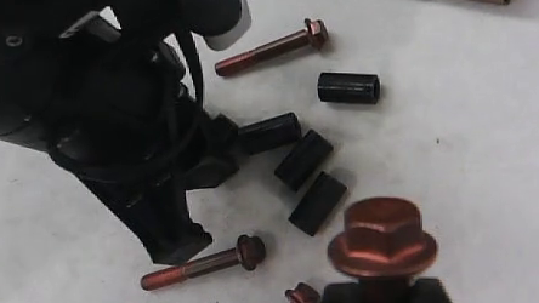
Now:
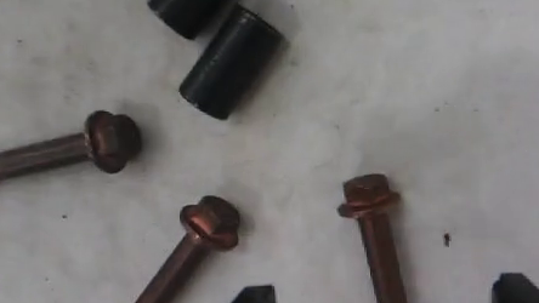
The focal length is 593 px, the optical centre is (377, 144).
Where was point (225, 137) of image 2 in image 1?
[312, 247]
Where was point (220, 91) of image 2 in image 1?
[311, 219]
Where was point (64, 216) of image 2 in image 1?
[217, 302]
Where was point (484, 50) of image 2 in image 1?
[465, 191]
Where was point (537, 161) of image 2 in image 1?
[502, 257]
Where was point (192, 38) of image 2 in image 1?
[297, 190]
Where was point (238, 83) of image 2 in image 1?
[321, 214]
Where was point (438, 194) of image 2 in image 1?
[441, 280]
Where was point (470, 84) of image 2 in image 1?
[457, 211]
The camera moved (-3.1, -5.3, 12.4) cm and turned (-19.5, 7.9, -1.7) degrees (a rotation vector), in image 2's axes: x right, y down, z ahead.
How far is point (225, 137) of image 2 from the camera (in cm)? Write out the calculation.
In image 1: (312, 247)
Lens distortion: small
Without the rotation = (312, 247) rotated by (19.5, -7.9, 1.7) degrees = (227, 40)
Shift in y = 40 - 137 = -97 px
Pixels from centre = 40 - 144 = -104 px
Depth = (focal length * move down - pixels from centre * move ahead) / shift = (593 * (-5.3) - (-104) * 12.4) / (-97) = (-3142.9 - (-1289.6)) / (-97) = -1853.3 / (-97) = 19.1 cm
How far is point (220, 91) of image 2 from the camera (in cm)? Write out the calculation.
In image 1: (311, 219)
Lens distortion: small
Without the rotation = (311, 219) rotated by (19.5, -7.9, 1.7) degrees = (225, 10)
Shift in y = 10 - 91 = -81 px
Pixels from centre = 10 - 144 = -134 px
Depth = (focal length * move down - pixels from centre * move ahead) / shift = (593 * (-5.3) - (-134) * 12.4) / (-81) = (-3142.9 - (-1661.6)) / (-81) = -1481.3 / (-81) = 18.3 cm
